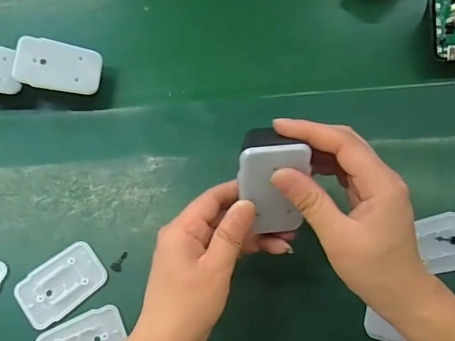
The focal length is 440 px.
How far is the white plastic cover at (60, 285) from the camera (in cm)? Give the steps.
Opposite edges: (22, 311), (99, 258)
Actual size: about 7.5 cm
Size in the image = sqrt((99 - 22)^2 + (311 - 258)^2) = 93 px
Depth = focal length * actual size / size in the image = 440 * 7.5 / 93 = 35.5 cm
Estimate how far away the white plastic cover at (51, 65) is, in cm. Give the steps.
Opposite edges: (14, 59), (101, 73)
Actual size: about 7.8 cm
Size in the image = sqrt((101 - 14)^2 + (73 - 59)^2) = 88 px
Depth = focal length * actual size / size in the image = 440 * 7.8 / 88 = 39.0 cm
